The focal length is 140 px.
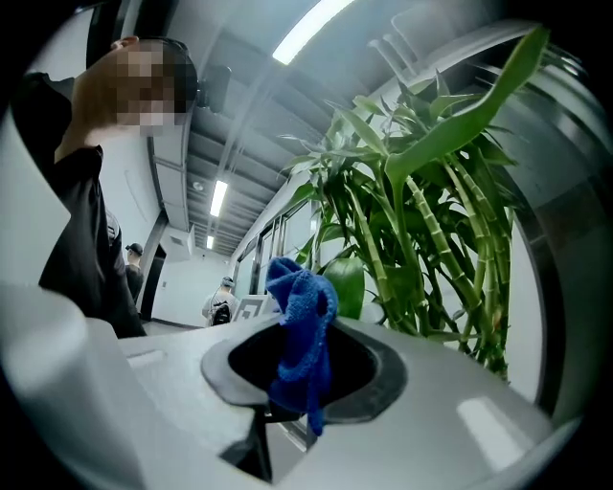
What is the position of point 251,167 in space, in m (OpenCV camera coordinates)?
(-1.008, -1.325, 2.243)

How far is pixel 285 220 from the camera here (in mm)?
2046

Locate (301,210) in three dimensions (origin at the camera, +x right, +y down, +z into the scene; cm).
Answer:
(-10.6, -41.4, 175.8)

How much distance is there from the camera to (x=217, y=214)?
2.92m

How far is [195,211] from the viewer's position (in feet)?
10.60

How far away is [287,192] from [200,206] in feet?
8.35

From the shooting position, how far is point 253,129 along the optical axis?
1.65m

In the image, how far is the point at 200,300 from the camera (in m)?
4.23

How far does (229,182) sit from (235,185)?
0.13m

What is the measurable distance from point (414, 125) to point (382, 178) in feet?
0.47

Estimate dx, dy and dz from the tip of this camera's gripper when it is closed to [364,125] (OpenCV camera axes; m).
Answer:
(0.110, -0.276, 0.114)

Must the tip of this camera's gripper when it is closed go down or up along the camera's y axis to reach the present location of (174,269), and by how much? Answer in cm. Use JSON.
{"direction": "down", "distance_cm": 87.7}

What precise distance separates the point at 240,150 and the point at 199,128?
2.415ft

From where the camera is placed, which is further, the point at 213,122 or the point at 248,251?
the point at 248,251

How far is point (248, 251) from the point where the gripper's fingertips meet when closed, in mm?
3624

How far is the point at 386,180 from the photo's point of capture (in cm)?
25.5

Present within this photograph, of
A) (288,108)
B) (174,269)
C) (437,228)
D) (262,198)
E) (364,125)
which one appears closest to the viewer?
(437,228)

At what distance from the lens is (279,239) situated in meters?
1.91

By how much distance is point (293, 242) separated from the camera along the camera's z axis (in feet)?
5.51

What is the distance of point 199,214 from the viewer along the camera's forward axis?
11.177 ft

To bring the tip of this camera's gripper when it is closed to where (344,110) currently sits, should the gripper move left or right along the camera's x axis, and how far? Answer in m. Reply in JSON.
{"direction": "right", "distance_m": 0.074}

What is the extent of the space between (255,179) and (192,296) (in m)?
4.66

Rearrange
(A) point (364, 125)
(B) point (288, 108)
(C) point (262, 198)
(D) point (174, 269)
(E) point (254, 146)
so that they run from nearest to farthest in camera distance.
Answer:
(A) point (364, 125)
(B) point (288, 108)
(E) point (254, 146)
(C) point (262, 198)
(D) point (174, 269)

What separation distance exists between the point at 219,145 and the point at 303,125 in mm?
1320

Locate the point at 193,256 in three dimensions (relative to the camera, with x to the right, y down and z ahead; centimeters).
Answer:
(-435.1, 46.4, 461.1)

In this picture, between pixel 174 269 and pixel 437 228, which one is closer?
pixel 437 228

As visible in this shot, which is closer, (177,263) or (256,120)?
(256,120)
